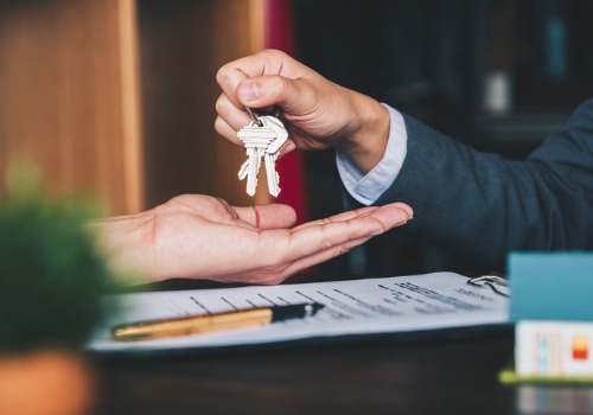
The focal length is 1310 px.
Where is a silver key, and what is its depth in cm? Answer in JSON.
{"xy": [274, 153], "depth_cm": 94.1}
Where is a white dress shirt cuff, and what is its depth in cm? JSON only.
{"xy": [381, 170], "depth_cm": 111.3}
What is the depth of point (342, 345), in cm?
74.8
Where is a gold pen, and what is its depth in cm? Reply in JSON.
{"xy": [211, 321], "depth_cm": 75.3}
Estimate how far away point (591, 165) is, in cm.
122.1
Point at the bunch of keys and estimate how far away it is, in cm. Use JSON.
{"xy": [260, 148], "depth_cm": 93.3}
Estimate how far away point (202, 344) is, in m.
0.729
